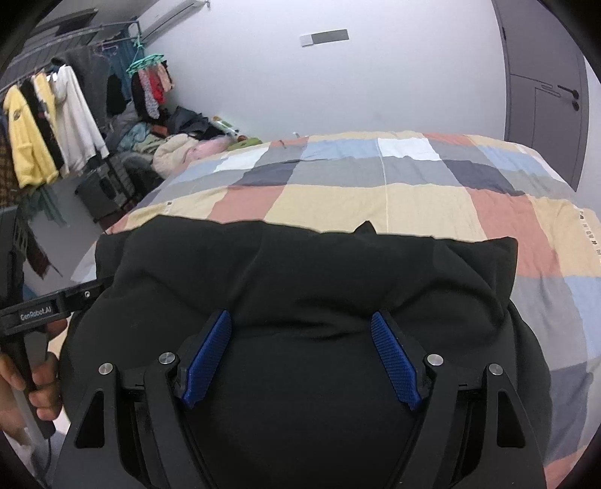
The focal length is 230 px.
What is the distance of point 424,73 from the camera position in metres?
1.073

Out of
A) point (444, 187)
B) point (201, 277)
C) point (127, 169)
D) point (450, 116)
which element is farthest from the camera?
point (127, 169)

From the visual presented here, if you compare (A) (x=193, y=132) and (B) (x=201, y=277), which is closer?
(B) (x=201, y=277)

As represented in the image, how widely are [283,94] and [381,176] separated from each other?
1444mm

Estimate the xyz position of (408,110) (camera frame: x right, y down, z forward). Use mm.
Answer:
(800, -1030, 1321)

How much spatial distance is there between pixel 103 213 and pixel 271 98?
68.11 inches

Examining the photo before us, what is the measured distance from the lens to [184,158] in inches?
60.81

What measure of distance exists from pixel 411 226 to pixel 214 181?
62.3 centimetres

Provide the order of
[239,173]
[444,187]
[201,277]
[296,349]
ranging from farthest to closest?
[239,173], [444,187], [201,277], [296,349]

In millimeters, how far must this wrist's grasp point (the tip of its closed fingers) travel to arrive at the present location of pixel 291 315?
9

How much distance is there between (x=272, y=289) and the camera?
0.141 metres

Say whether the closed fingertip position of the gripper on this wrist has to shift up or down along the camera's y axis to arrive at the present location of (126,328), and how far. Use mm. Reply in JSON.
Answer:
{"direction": "down", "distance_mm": 21}

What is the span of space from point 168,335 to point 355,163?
0.603 meters

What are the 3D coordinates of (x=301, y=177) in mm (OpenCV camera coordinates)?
(8, -197, 598)

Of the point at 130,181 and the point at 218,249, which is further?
the point at 130,181

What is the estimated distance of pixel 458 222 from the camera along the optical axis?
34.3cm

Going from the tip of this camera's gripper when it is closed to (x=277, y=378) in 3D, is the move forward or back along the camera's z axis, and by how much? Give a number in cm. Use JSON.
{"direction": "back", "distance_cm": 2.0}

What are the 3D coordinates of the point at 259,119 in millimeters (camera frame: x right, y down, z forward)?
(-326, -1082, 1664)

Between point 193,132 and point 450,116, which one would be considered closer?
point 450,116

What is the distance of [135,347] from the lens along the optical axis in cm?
11.7

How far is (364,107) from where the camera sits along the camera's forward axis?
1414 millimetres

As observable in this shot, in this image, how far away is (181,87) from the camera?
1502mm

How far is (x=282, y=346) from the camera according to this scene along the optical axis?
12.4 cm

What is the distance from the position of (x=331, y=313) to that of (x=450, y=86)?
1865 millimetres

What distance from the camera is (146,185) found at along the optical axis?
1546 millimetres

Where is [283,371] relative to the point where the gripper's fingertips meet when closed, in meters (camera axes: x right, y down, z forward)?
(-0.009, 0.029, -0.017)

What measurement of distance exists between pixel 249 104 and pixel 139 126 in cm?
99.5
